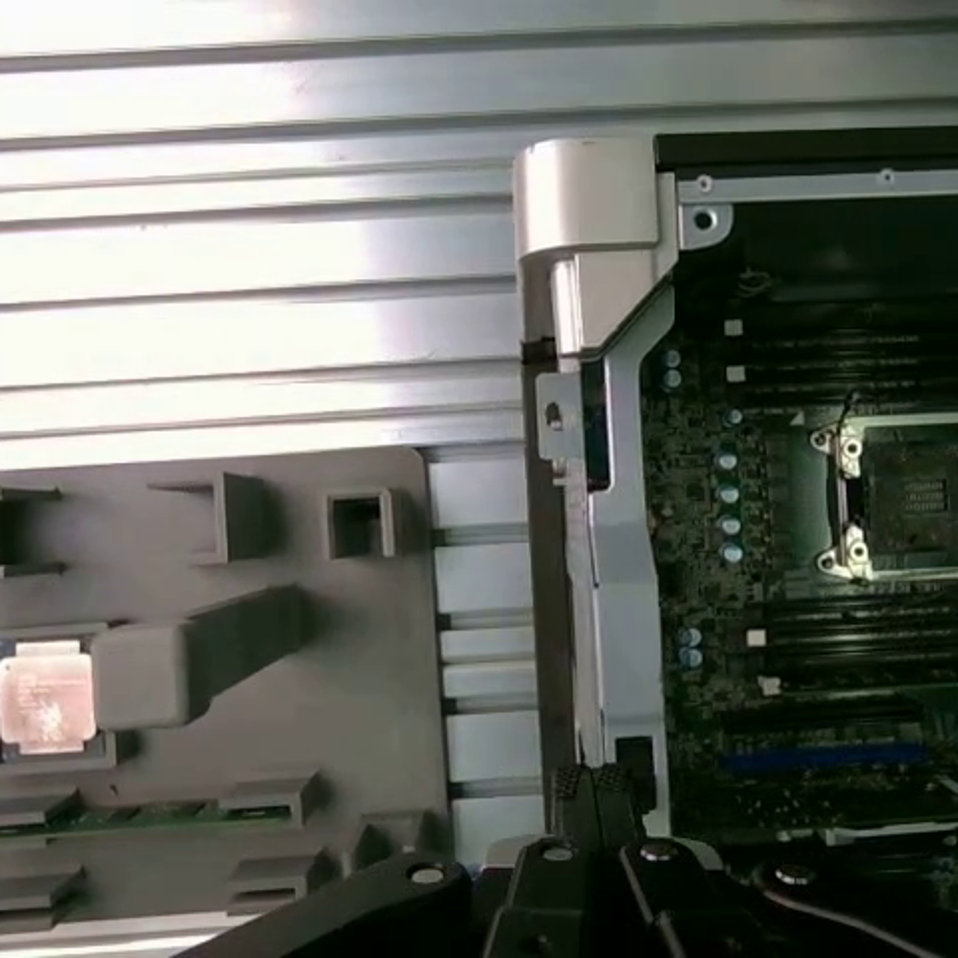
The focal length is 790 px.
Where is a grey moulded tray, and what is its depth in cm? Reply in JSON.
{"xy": [230, 657], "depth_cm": 27.9}
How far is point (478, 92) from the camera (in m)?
0.379
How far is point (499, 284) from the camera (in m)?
0.377
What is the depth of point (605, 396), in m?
0.223
